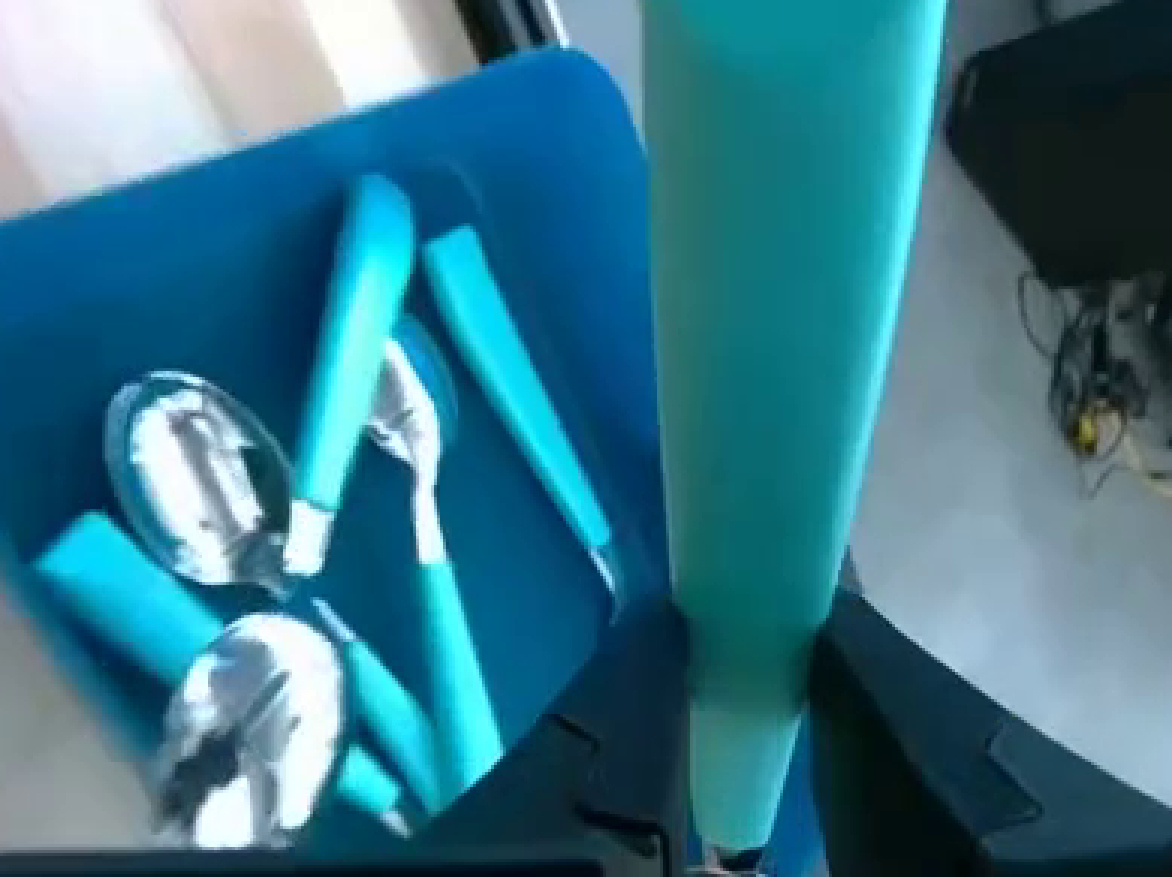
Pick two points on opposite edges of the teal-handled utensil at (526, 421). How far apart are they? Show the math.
Physical size ~ 11.0 cm
Endpoints: (441, 235), (583, 545)
Size in the image = sqrt((583 - 441)**2 + (545 - 235)**2) = 341 px
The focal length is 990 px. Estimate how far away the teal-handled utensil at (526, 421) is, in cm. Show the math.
Depth = focal length * physical size / size in the image = 990 * 11.0 / 341 = 31.9 cm
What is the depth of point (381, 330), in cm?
25.6
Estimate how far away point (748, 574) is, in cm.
8.9
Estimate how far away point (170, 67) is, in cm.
25.1
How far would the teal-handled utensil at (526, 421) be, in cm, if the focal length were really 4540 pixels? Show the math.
Depth = focal length * physical size / size in the image = 4540 * 11.0 / 341 = 146.5 cm
